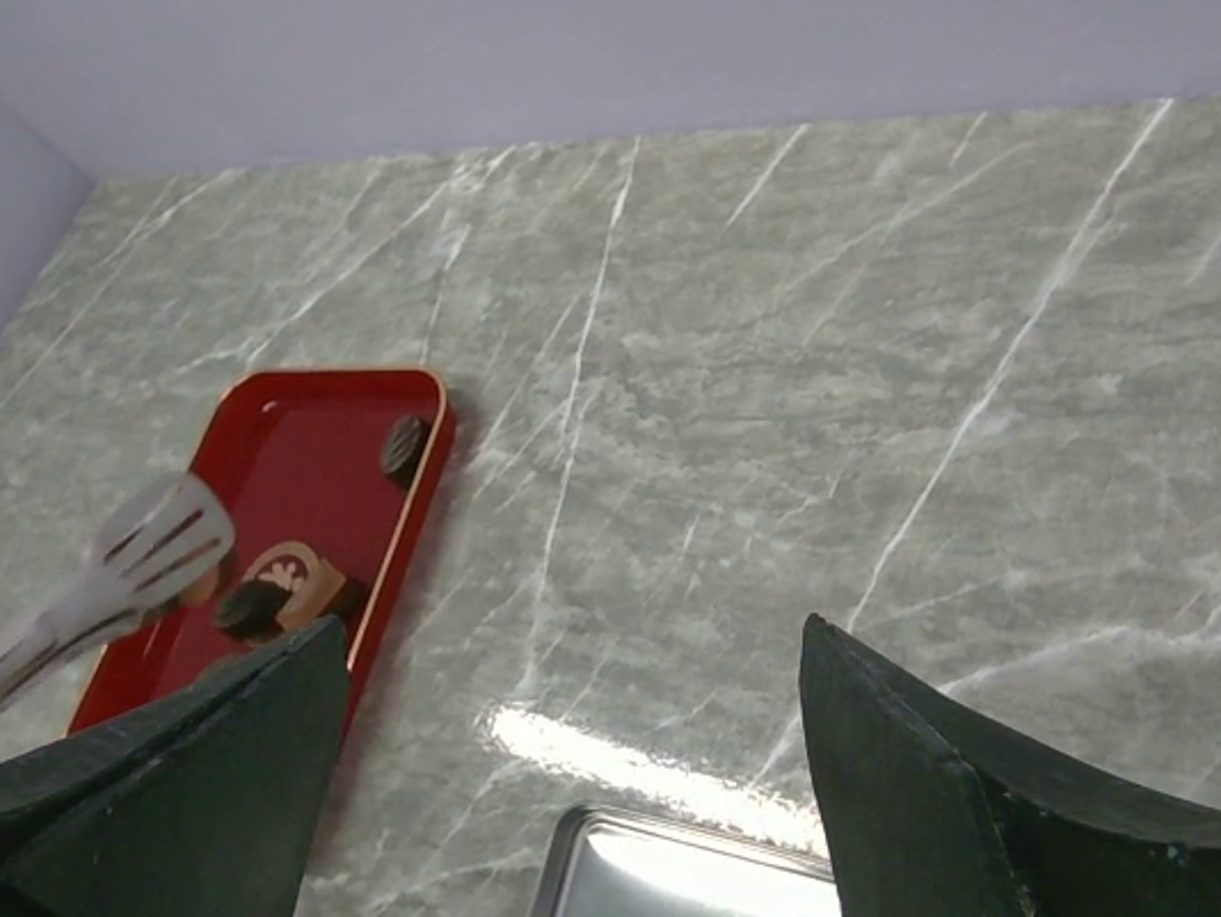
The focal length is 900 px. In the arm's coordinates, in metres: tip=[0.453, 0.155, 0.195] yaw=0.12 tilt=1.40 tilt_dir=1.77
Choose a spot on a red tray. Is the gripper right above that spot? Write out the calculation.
Red tray: at (291, 444)
Spot straight below the gripper: (829, 831)
Gap right in the image ≈ -0.268 m
Gap up in the image ≈ 0.224 m
Image right, in the arm's axes = (cos(yaw), sin(yaw)) = (cos(0.12), sin(0.12)) = (0.993, 0.120)
Image up, in the arm's axes = (-sin(yaw), cos(yaw)) = (-0.120, 0.993)
Move = gap right · image right + gap up · image up = -0.268 · (0.993, 0.120) + 0.224 · (-0.120, 0.993) = (-0.293, 0.190) m
New position = tip + move = (0.453, 0.155) + (-0.293, 0.190) = (0.160, 0.345) m
Length of the move = √((-0.293)² + 0.190²) = 0.349 m
Lined up (within 0.02 m)? 0.349 ≥ 0.02, so no
